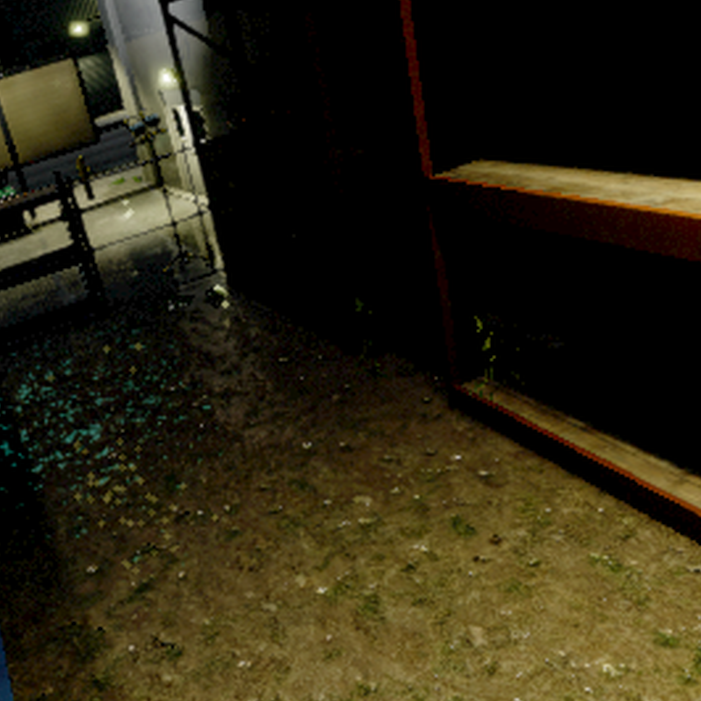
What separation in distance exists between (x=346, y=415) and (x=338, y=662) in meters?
3.52

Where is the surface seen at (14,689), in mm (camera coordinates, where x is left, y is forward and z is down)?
(2449, 5636, 2495)

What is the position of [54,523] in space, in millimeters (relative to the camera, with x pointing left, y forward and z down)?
(2887, 7690, 1692)

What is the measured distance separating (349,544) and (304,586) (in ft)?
1.92

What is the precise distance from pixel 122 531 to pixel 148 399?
9.40 feet

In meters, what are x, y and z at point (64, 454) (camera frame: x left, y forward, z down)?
(3.24, 9.01, 1.19)

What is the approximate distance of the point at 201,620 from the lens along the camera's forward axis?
241 inches

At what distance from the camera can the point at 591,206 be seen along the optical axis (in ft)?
20.0

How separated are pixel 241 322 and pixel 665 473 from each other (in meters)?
6.54

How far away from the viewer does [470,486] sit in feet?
23.9

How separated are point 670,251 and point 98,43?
151 ft

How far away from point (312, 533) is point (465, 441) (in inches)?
69.9

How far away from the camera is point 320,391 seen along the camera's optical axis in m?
9.42

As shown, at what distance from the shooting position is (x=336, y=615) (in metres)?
6.01

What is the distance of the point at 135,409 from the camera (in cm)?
981

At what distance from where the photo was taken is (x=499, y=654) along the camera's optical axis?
18.1 feet

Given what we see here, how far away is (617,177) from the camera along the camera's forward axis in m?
6.53

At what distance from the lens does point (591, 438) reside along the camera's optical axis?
729 centimetres
